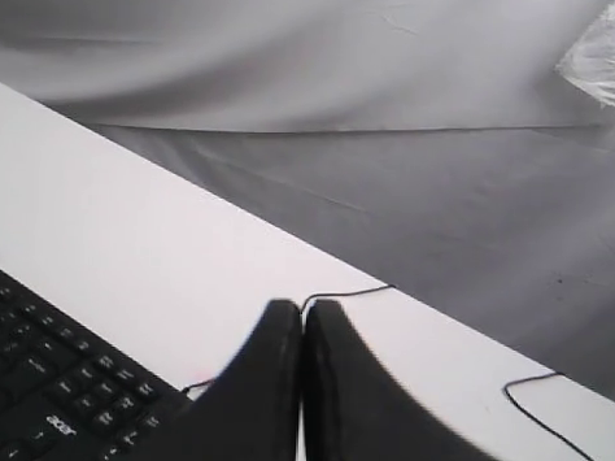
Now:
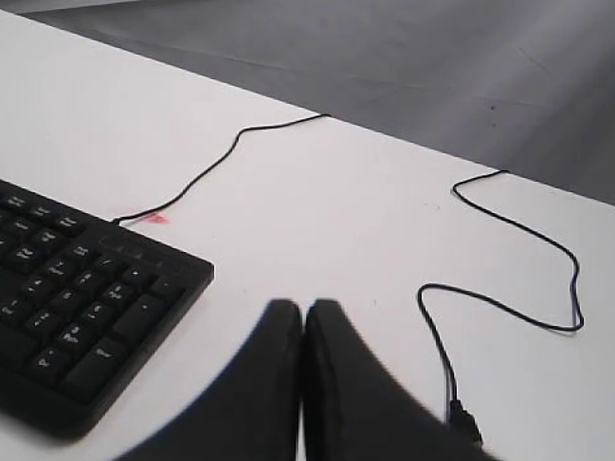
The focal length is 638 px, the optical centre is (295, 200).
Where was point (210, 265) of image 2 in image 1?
hidden
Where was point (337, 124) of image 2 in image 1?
[401, 297]
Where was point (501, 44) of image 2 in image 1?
[575, 223]
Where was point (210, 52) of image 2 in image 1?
[294, 185]
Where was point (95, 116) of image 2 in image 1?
[183, 266]
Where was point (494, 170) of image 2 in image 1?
[550, 371]
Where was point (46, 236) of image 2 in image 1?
[126, 403]
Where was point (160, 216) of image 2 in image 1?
hidden
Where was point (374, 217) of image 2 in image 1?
hidden
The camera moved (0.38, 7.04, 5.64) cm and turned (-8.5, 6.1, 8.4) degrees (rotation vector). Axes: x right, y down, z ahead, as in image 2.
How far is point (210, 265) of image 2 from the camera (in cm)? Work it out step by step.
In image 1: hidden, so can't triangulate
Depth by eye ≈ 39.9 cm
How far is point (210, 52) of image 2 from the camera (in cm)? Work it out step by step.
In image 1: (294, 185)
Lens distortion: small
Without the rotation = (294, 185) rotated by (8.5, -6.1, -8.4) degrees = (216, 94)
Parallax in y = 94 − 52 = 42 px
Pixels from centre = 94 − 200 = -106 px
Depth = (focal length × move down − pixels from centre × move ahead) / parallax = (638 × 7.04 − (-106) × 5.64) / 42 = (4491.52 − (-597.84)) / 42 = 5089.36 / 42 = 121.2 cm
